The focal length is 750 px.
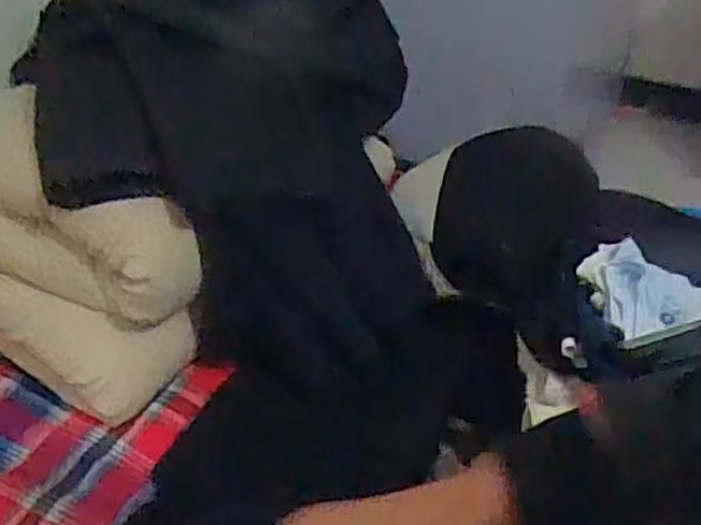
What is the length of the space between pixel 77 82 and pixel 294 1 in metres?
0.318

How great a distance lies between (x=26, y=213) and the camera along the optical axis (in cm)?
92.5

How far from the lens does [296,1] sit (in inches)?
43.49

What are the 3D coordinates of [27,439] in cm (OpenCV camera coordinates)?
(-39.0, 21.5, 96.5)

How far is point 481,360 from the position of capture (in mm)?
1038

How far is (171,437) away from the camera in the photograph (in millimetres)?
985

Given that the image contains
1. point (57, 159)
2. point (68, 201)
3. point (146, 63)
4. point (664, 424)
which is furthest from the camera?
point (57, 159)

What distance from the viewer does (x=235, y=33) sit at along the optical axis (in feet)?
3.328

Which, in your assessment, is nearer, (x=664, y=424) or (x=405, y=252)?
(x=664, y=424)

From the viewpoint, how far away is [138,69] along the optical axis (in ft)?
3.237

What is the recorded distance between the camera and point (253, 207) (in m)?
0.950

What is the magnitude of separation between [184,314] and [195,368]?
0.097 meters

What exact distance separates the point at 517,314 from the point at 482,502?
73.1 centimetres

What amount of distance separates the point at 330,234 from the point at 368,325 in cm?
13.7

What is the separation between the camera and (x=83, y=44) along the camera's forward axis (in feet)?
3.269

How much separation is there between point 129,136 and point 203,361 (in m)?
0.319

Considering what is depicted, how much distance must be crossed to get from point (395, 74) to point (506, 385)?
0.511 metres

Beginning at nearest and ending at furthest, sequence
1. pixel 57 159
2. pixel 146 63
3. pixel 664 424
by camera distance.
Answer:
pixel 664 424
pixel 146 63
pixel 57 159

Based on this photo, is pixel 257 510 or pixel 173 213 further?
pixel 257 510

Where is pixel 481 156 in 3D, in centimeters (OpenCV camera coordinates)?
(21.1, -17.2, 120.2)

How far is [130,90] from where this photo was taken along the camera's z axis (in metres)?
1.009

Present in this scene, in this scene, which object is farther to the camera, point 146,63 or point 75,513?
point 146,63

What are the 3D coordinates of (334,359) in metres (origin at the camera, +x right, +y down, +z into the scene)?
(-0.020, 0.133, 1.045)
